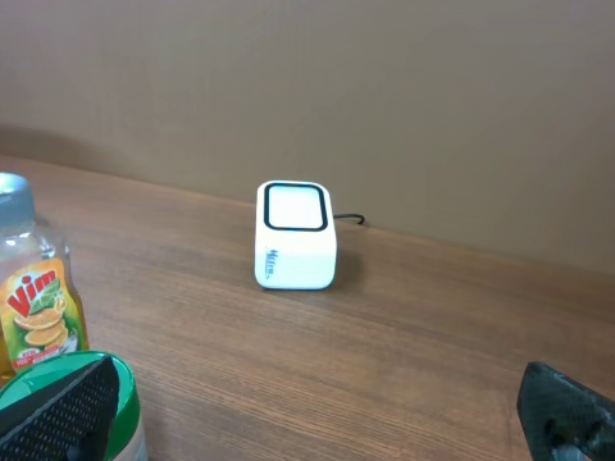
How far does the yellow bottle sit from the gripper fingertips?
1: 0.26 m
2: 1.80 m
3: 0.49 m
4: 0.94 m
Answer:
1
